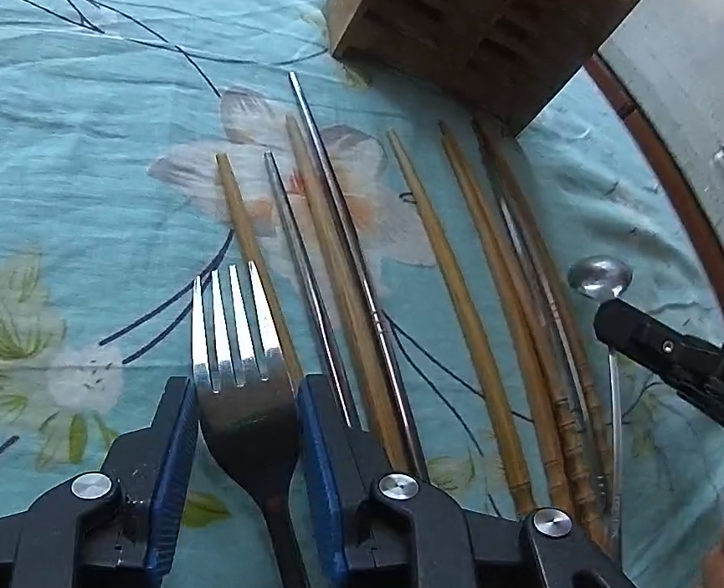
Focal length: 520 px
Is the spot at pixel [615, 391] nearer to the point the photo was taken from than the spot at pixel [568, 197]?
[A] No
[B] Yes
[B] Yes
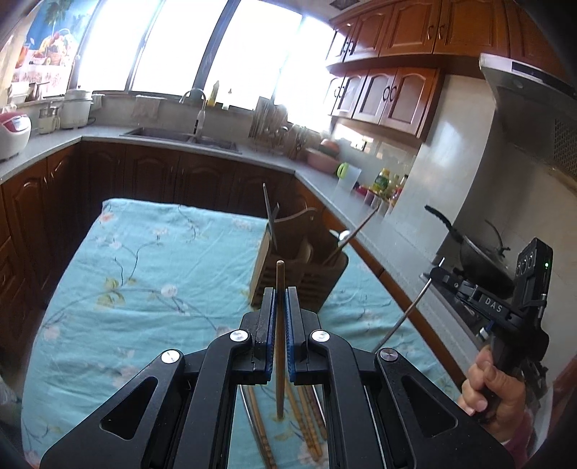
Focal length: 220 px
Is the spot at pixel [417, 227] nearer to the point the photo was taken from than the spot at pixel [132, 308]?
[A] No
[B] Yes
[A] No
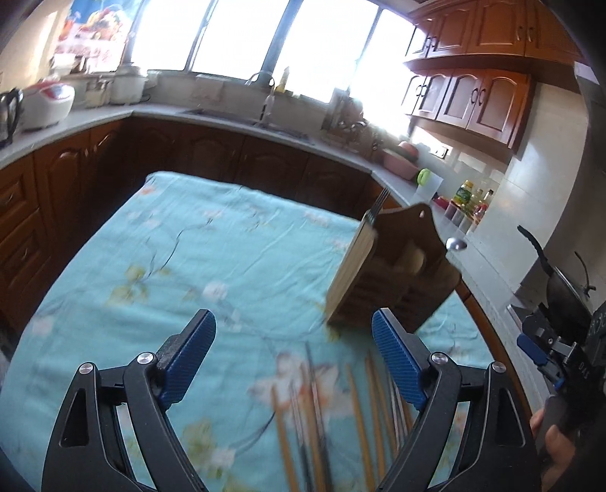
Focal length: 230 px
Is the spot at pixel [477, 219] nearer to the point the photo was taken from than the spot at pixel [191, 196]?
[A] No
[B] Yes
[A] No
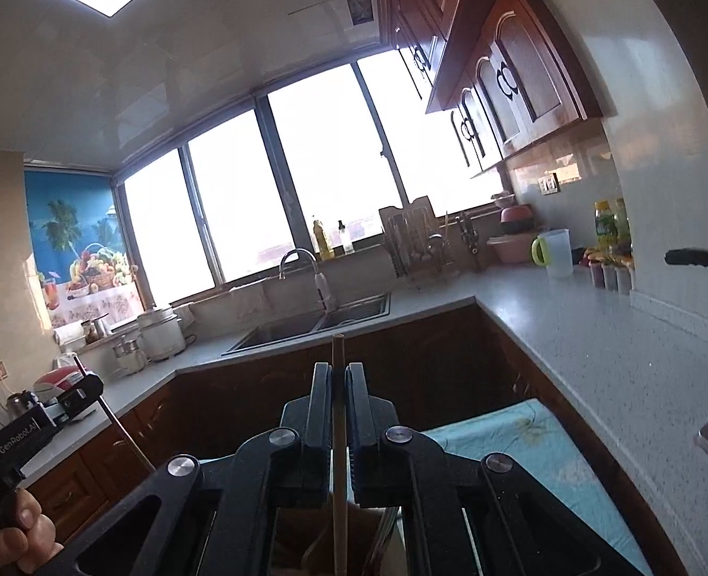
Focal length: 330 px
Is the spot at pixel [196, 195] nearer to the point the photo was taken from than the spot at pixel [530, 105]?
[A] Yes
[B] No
[B] No
